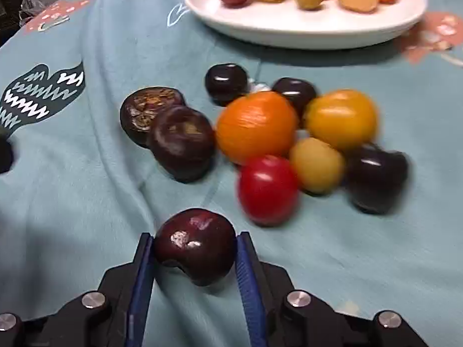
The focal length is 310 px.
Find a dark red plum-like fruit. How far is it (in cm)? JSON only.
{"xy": [195, 245], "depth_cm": 10.9}
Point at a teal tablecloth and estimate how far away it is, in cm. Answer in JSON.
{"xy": [451, 262], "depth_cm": 10.2}
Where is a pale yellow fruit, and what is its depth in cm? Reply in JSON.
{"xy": [317, 165], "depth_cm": 13.7}
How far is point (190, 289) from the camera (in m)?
0.132
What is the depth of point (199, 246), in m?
0.109
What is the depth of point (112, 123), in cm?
22.3
